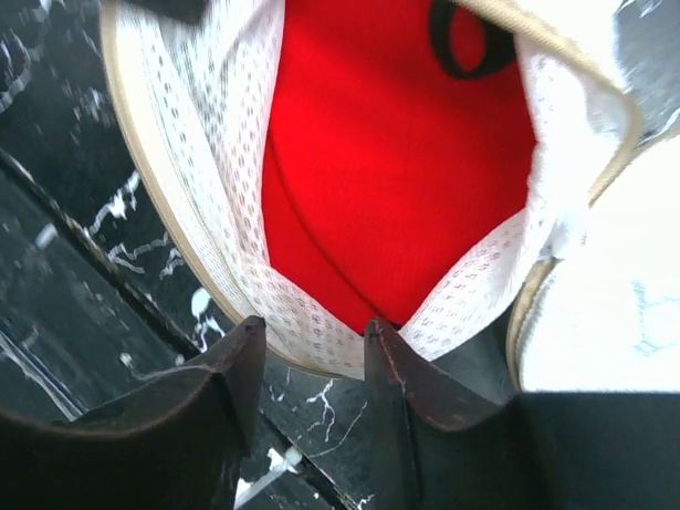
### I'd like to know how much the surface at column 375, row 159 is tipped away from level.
13 deg

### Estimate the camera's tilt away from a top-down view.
8 deg

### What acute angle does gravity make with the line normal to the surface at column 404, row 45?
24 deg

